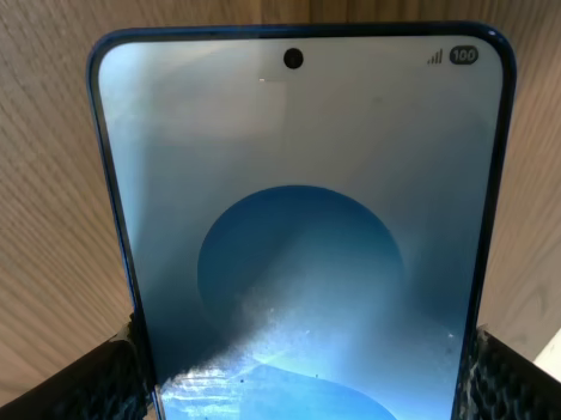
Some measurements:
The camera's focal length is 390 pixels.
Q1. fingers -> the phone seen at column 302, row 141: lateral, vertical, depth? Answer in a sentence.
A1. Relative to the jaws and in their own frame, the phone is 0.0 centimetres to the left, 5.2 centimetres up and 0.1 centimetres forward.

